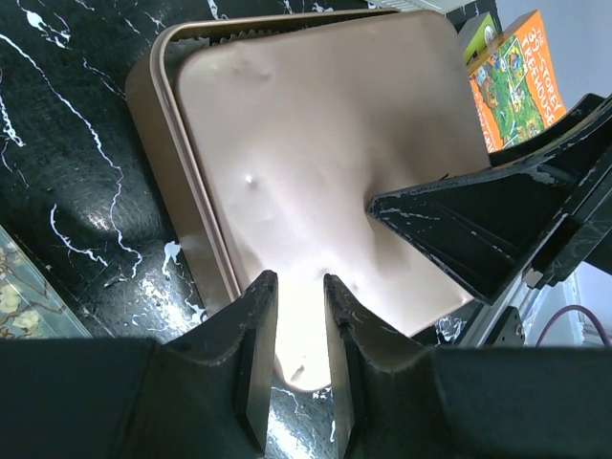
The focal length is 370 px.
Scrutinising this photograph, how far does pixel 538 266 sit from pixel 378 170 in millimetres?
95

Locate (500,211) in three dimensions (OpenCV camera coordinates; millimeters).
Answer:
(87, -10, 168)

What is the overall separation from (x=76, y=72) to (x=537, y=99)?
1.395ft

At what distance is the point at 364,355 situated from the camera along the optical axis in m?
0.069

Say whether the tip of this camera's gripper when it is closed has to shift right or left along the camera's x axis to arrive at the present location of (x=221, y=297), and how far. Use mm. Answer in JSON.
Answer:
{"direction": "left", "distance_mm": 43}

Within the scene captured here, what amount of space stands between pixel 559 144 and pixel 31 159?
234 millimetres

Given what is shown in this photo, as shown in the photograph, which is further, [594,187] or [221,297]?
[221,297]

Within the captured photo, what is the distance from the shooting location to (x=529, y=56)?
379mm

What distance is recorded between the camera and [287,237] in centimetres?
18.8

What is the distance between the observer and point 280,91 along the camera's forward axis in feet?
0.596

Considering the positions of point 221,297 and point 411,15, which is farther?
point 411,15

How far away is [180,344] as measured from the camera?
7.5 cm

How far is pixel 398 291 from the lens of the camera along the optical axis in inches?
8.66

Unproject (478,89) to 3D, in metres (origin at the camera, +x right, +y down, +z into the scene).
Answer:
(0.149, -0.125, 0.323)

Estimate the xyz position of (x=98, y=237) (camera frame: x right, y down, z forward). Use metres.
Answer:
(-0.111, 0.003, 0.196)

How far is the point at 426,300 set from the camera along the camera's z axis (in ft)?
0.753

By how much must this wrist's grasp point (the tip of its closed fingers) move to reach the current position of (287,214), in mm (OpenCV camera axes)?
(-8, -28, 38)

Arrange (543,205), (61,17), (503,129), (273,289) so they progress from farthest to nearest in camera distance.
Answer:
(503,129) > (61,17) > (543,205) > (273,289)

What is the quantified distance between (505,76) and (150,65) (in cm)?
32.9

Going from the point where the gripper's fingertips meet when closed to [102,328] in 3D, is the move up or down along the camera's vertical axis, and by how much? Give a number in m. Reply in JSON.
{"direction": "down", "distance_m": 0.032}

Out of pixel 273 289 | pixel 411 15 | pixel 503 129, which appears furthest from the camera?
pixel 503 129

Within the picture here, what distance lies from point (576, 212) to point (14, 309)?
24.9 centimetres

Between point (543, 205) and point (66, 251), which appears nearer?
point (543, 205)

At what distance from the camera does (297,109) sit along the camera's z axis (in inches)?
7.36

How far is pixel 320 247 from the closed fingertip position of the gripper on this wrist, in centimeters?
5.0

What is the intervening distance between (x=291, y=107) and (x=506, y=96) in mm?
269

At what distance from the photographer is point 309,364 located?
19.6 cm
